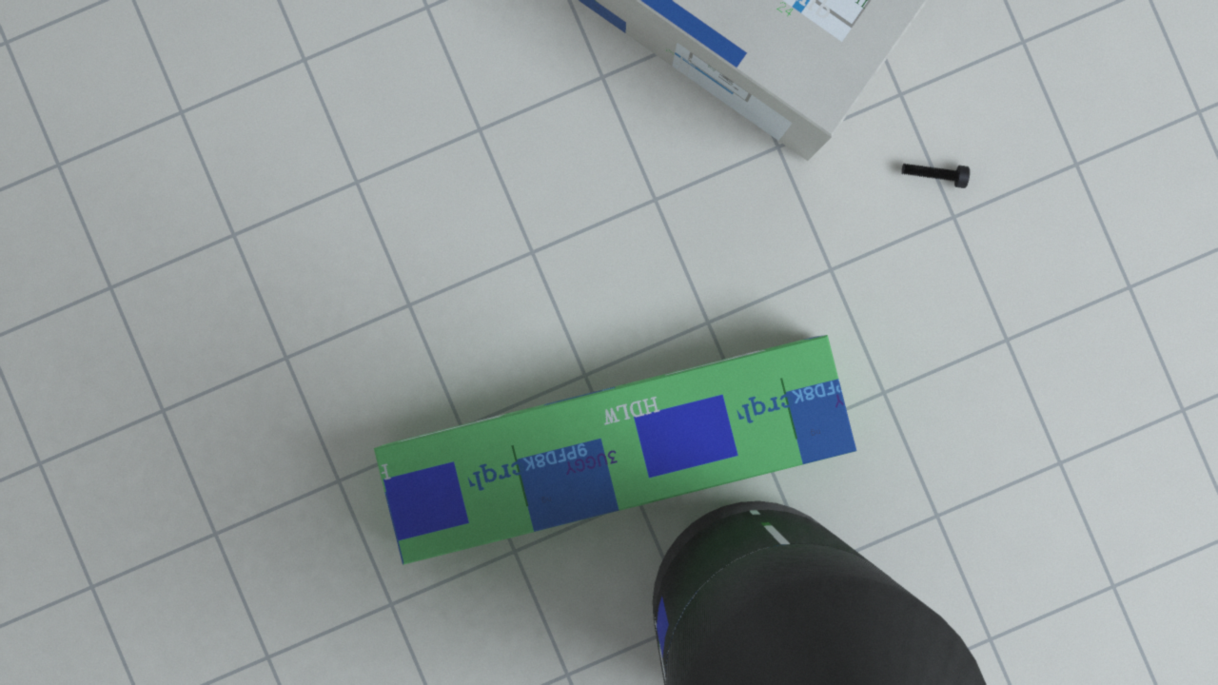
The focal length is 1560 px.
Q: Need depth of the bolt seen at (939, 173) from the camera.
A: Roughly 0.657 m from the viewpoint.
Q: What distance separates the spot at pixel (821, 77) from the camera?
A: 0.592 m.
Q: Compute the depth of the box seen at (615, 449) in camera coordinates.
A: Roughly 0.625 m.
